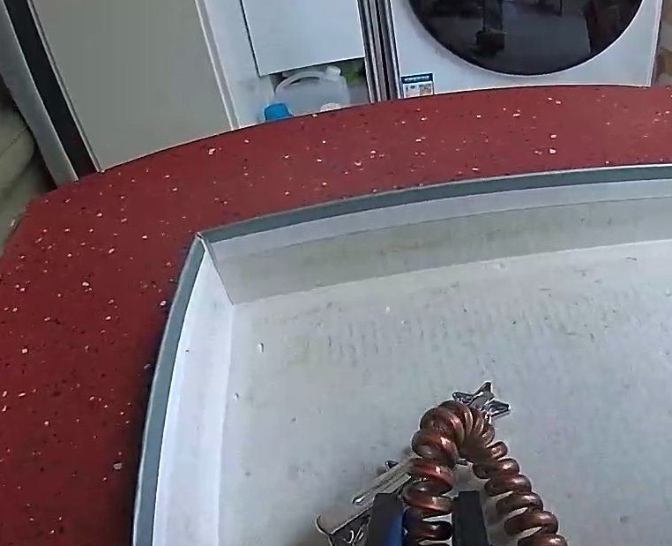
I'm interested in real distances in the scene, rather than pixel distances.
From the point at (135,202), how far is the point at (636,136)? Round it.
0.28 m
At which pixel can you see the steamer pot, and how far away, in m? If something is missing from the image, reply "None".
None
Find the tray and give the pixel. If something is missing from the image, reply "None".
(513,190)
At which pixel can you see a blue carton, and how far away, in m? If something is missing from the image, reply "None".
None
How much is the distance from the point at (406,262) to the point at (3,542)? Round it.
0.18 m
